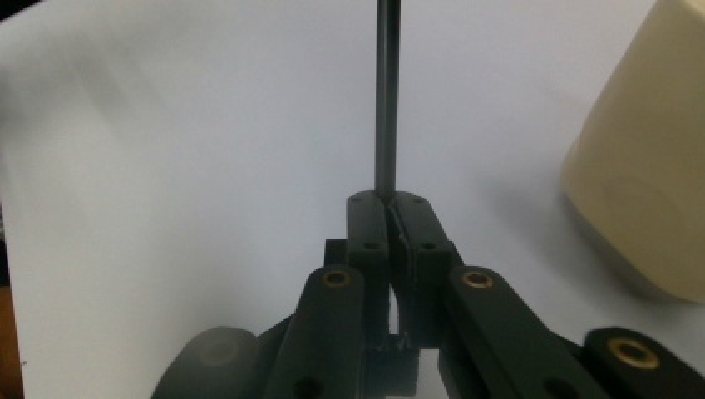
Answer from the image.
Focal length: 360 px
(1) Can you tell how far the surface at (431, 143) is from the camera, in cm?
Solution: 21.4 cm
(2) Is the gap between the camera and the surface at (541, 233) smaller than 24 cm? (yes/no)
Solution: yes
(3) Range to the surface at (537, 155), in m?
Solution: 0.197 m
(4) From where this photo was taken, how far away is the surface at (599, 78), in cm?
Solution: 21.0 cm
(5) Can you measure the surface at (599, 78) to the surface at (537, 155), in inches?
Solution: 2.5 in
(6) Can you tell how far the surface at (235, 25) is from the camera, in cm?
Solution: 30.6 cm
